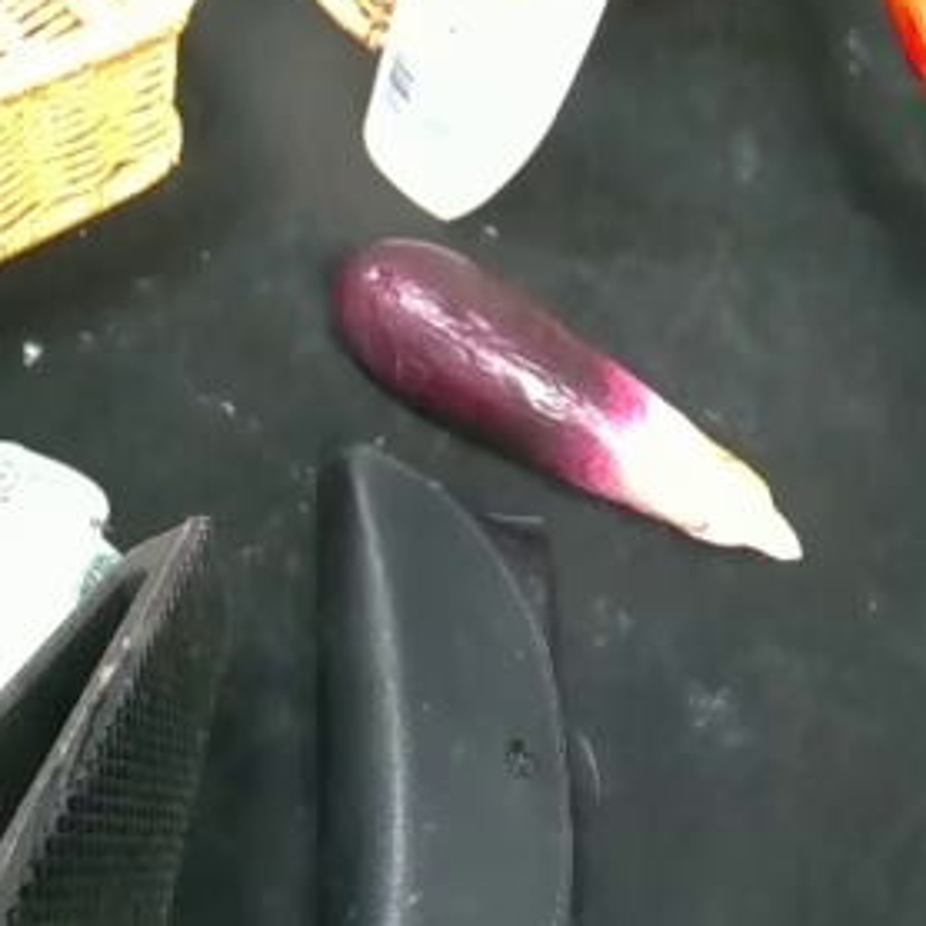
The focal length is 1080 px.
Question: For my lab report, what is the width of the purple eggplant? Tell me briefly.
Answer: To fit around the purple eggplant, the fingers should spread 3.9cm.

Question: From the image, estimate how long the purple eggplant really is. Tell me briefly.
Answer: The estimated length of the purple eggplant is 17.7cm.

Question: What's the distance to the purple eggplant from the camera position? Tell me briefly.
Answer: Along the camera's viewing axis, the purple eggplant is 32.2cm out.

